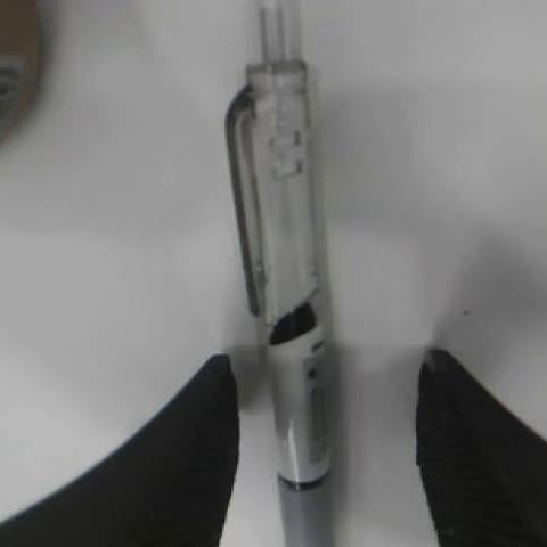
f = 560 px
**In 3D, how far are the fingertips from the pen located at 287,343?**
1.6 cm.

